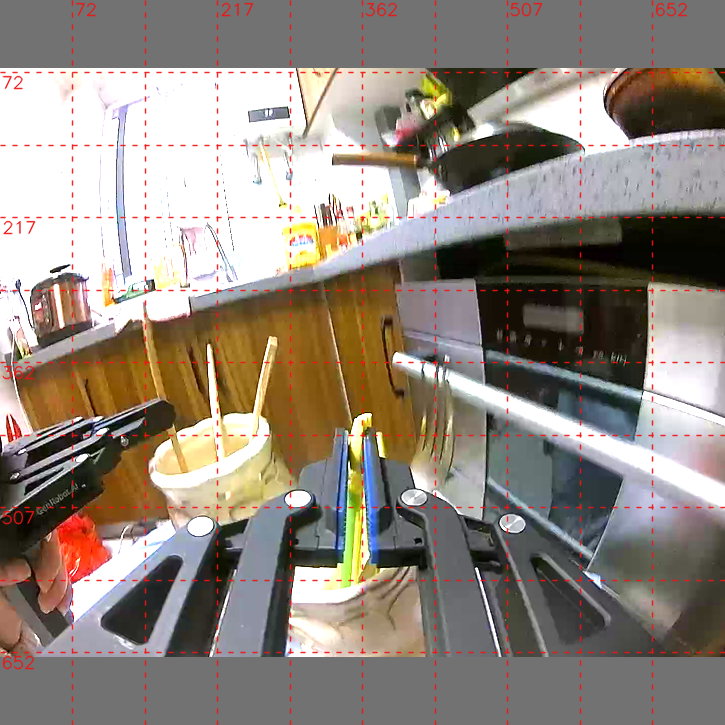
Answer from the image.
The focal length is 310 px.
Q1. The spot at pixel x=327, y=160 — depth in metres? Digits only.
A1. 1.263

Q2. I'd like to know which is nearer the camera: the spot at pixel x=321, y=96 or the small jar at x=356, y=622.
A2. small jar at x=356, y=622

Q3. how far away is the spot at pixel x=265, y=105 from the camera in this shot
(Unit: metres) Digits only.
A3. 1.030

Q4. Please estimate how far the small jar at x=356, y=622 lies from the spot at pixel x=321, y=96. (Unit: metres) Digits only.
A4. 1.460

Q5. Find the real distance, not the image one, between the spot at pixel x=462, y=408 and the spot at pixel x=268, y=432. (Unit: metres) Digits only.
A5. 0.291

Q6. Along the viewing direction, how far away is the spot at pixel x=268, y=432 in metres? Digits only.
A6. 0.171

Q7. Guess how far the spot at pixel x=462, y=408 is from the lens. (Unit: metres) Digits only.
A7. 0.395

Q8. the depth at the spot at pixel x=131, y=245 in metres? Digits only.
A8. 1.194

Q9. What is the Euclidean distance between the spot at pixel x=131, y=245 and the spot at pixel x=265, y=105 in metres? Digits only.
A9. 0.966

